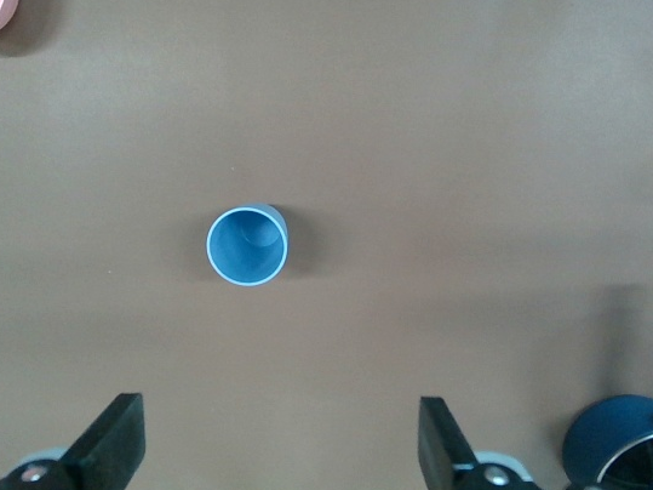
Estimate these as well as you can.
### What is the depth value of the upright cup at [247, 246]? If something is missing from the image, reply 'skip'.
538 mm

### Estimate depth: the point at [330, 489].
645 mm

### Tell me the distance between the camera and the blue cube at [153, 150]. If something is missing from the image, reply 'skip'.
skip

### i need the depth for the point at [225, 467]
638 mm

